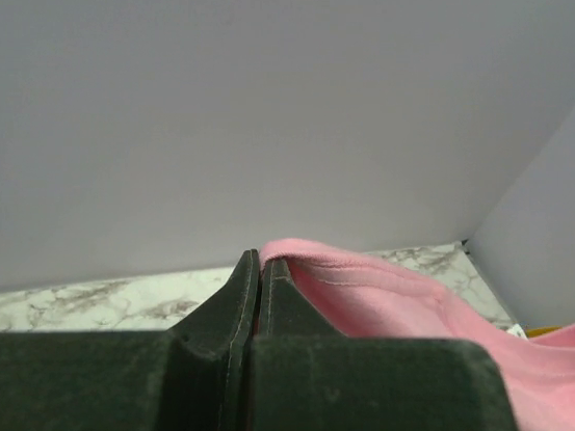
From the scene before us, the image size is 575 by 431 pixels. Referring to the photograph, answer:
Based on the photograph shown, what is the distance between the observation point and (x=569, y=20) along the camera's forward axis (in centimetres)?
63.9

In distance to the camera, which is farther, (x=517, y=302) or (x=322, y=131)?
(x=517, y=302)

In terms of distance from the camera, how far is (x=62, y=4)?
1.406ft

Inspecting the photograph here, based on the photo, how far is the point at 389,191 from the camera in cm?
82.8

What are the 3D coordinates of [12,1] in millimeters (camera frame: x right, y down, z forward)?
(-287, -224, 414)

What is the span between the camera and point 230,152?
63.9 centimetres

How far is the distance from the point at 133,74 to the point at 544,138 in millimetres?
805

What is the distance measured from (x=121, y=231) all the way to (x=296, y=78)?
0.39 meters

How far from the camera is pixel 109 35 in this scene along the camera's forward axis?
46.5 cm

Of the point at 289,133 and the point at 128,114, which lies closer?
the point at 128,114

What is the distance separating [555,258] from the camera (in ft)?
2.80

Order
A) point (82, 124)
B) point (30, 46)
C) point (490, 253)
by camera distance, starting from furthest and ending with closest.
1. point (490, 253)
2. point (82, 124)
3. point (30, 46)

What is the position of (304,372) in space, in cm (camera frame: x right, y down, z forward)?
(0.1, 1.2, 3.2)

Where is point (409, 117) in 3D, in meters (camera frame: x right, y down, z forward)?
(0.208, -0.167, 0.695)

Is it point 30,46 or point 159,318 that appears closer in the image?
point 30,46

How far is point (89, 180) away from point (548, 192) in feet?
2.90

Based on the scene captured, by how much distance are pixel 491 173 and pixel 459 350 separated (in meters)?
0.96

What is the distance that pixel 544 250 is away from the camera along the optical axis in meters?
0.88

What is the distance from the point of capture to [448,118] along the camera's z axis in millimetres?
723

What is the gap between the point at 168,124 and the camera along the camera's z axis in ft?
1.88

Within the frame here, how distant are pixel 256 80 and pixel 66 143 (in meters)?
0.28

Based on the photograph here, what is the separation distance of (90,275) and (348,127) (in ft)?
1.78

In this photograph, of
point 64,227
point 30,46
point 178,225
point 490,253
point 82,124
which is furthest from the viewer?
point 490,253
